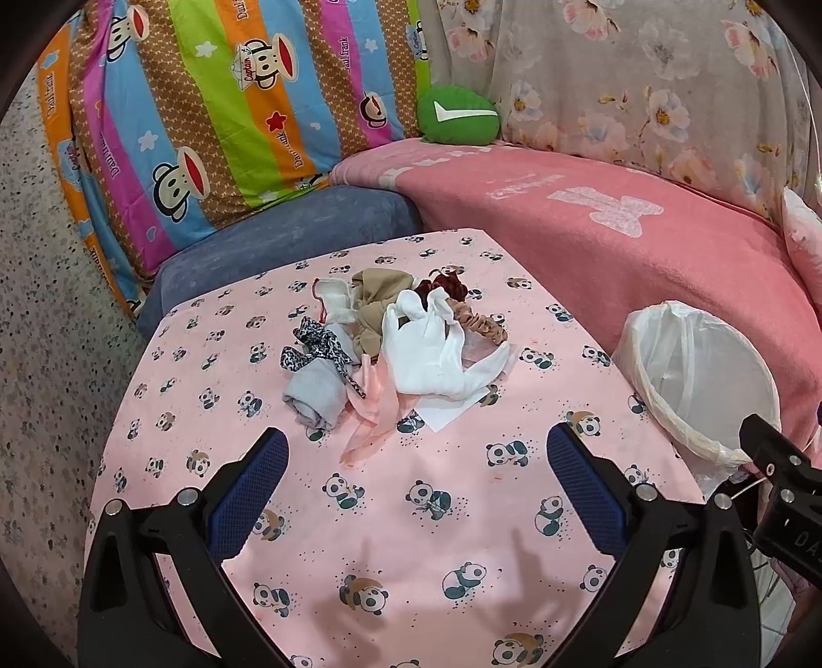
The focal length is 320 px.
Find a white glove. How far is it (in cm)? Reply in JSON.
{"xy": [432, 355], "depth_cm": 27.7}
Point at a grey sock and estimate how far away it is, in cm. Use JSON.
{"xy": [315, 396], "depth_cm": 25.5}
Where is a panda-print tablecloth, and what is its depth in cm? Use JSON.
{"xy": [411, 514], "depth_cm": 21.2}
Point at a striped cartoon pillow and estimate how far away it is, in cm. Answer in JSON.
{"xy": [216, 113], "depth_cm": 59.4}
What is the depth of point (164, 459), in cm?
25.2
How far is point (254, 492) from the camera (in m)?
0.081
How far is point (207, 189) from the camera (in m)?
0.716
